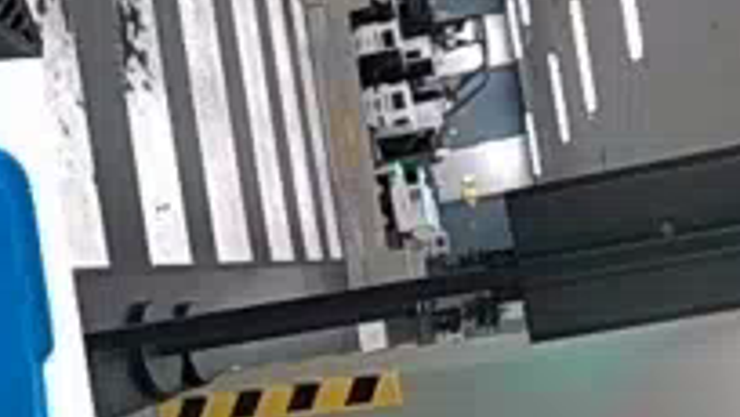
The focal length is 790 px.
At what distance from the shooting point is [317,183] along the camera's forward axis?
6015mm

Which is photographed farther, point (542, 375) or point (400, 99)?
point (400, 99)

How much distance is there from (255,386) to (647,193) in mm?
1427

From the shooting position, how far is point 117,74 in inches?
105.24

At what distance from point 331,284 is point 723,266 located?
4.534 metres

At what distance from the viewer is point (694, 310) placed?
1.723m

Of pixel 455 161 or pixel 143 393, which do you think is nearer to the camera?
pixel 143 393

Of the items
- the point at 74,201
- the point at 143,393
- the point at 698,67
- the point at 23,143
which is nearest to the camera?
the point at 23,143

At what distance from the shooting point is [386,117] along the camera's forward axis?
9.669 metres

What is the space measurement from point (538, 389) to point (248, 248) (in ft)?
6.213

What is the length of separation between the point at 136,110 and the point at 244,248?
118.7 centimetres

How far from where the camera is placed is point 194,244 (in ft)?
10.271

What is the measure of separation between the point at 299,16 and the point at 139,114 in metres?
3.840

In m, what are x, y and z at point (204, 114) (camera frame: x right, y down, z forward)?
(-0.732, -0.413, 3.484)

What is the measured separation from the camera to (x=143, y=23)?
2.938m

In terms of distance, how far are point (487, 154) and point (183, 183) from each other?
7013 millimetres

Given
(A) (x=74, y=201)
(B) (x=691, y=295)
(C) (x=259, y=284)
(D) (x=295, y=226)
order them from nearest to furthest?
(B) (x=691, y=295)
(A) (x=74, y=201)
(C) (x=259, y=284)
(D) (x=295, y=226)

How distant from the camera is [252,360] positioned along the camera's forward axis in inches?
142.10

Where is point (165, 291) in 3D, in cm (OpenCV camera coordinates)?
(-73.4, 29.8, 276.3)

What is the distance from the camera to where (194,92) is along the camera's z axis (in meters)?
3.434

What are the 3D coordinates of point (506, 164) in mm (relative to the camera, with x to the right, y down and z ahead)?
(1625, -512, 9714)

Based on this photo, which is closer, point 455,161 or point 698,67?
point 698,67

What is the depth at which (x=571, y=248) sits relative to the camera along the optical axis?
1.671 metres
